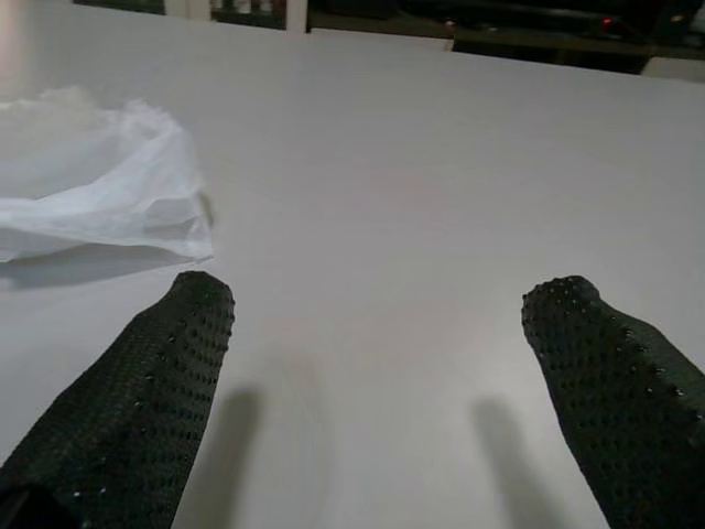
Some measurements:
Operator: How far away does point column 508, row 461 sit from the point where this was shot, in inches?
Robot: 4.9 inches
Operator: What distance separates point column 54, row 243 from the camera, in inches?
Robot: 6.3 inches
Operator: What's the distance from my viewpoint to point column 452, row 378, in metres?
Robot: 0.146 metres
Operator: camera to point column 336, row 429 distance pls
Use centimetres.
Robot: 12.6 centimetres
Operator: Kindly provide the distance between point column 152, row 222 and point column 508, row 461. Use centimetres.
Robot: 15.0 centimetres
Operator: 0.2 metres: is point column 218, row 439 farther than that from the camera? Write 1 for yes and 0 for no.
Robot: 0
